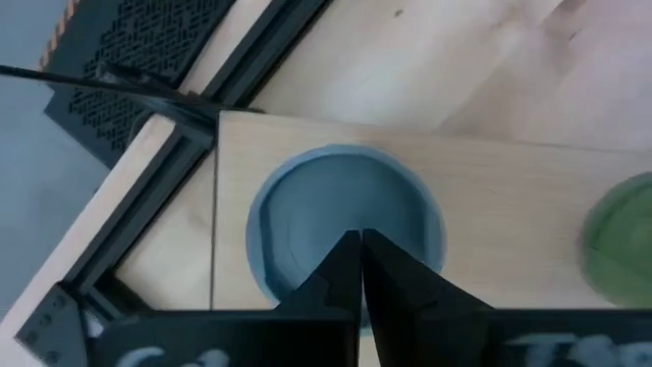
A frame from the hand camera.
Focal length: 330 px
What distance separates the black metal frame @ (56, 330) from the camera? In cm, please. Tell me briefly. Looks like 22.4 cm.
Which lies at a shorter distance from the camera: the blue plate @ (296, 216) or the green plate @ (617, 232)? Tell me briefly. The blue plate, it seems.
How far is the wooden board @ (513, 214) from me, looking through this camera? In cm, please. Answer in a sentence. The camera is 15.1 cm from the wooden board @ (513, 214).
